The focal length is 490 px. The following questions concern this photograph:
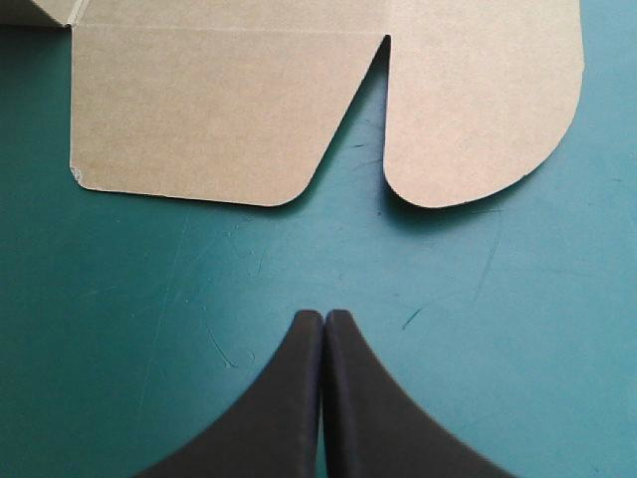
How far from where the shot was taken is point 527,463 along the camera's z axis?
187mm

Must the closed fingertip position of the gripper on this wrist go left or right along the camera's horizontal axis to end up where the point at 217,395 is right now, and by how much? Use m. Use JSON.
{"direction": "left", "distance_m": 0.042}

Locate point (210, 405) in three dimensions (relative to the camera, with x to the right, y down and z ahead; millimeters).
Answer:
(-43, 77, 201)

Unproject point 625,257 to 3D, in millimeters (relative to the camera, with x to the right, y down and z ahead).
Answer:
(132, 18, 212)

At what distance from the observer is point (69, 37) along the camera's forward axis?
277 millimetres

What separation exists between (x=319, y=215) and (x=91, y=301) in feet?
0.358

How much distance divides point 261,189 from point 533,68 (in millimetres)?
146

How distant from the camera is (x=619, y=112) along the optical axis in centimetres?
23.8

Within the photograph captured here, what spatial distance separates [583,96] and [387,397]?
0.719 ft

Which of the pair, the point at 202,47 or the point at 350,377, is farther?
the point at 202,47

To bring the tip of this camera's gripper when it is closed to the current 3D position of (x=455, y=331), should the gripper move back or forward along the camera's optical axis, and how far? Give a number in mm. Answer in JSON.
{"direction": "forward", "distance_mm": 83}

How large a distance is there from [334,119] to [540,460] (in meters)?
0.168

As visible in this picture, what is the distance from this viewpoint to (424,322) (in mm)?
208

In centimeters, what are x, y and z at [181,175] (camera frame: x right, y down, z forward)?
(-6.6, -1.9, 23.9)

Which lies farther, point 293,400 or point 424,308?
point 424,308

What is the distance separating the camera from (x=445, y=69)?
0.245 meters

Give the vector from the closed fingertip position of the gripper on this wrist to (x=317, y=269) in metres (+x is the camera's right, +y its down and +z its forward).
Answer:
(-0.002, -0.008, 0.097)

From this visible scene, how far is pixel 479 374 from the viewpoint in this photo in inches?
7.83

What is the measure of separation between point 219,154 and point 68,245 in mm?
82

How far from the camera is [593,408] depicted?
0.192 m

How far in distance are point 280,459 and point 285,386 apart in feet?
0.069

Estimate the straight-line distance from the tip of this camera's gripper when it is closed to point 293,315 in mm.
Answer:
91

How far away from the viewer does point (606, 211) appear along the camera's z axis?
0.220 metres

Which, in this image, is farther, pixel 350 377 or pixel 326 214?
pixel 326 214

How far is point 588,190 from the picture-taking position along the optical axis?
22.4 centimetres
